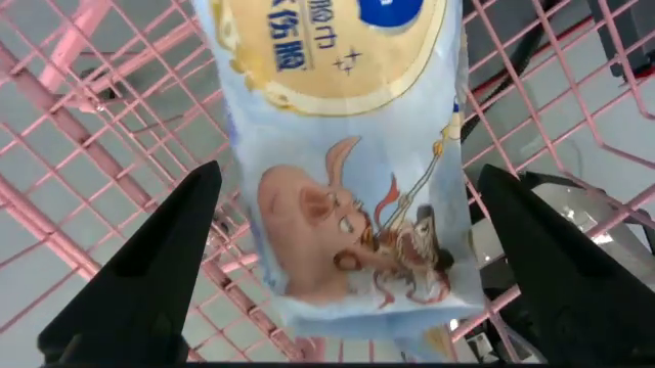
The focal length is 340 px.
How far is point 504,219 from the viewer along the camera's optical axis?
0.367 ft

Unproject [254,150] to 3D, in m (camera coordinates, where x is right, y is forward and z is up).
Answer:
(-0.020, 0.093, 0.011)

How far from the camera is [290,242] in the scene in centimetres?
10.0

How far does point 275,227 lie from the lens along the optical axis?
9.9cm

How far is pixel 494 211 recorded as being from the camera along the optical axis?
4.58 inches

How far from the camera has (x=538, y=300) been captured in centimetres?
9.4

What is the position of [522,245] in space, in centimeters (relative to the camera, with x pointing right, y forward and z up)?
(6.0, 10.2, -1.7)

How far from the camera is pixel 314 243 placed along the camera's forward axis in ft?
0.33

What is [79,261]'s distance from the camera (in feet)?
0.73

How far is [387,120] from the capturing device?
0.287 ft

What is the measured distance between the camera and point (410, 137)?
89 mm
